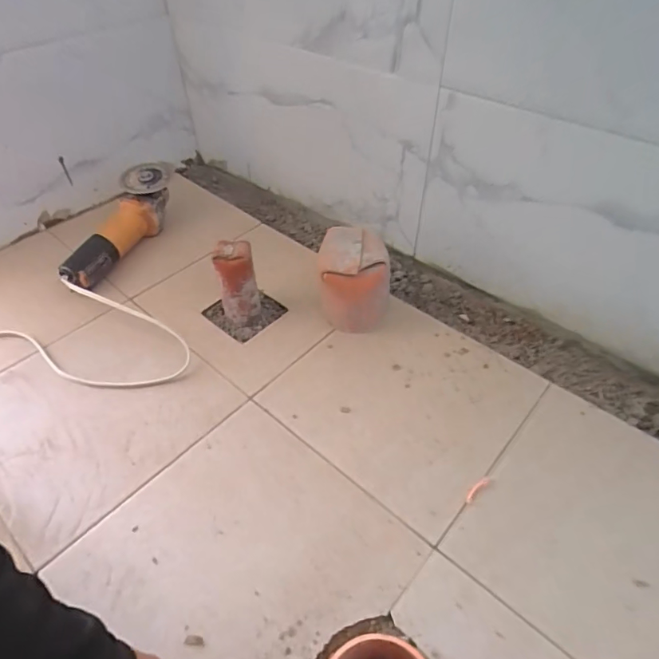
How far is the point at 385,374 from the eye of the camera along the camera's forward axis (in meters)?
0.665

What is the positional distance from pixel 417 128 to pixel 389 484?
494mm

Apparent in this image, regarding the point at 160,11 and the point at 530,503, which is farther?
the point at 160,11

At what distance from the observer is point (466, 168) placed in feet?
2.131

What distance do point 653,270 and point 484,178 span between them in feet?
0.785

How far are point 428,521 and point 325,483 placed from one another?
12.4cm

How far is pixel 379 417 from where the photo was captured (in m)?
0.616

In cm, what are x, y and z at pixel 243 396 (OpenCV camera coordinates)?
(-11.8, 9.2, 64.7)

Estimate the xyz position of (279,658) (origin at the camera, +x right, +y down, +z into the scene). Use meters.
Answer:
(-0.047, 0.308, 0.438)

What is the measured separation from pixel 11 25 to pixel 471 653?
1.009m

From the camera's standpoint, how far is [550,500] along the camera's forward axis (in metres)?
0.540

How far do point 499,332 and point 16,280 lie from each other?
2.733 feet

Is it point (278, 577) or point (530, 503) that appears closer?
point (278, 577)

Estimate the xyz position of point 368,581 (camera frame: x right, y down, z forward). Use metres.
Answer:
(0.040, 0.259, 0.483)

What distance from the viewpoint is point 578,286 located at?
670mm

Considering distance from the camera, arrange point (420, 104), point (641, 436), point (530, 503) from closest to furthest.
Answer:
point (530, 503), point (641, 436), point (420, 104)

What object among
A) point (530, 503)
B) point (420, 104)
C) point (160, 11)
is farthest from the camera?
point (160, 11)

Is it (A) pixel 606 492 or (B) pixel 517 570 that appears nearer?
(B) pixel 517 570

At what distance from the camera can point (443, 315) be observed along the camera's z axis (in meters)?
0.778

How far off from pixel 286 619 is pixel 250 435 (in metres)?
0.216

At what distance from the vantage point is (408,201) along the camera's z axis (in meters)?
0.764

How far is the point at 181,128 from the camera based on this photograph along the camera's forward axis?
1003 millimetres

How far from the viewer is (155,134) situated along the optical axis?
97.6 centimetres
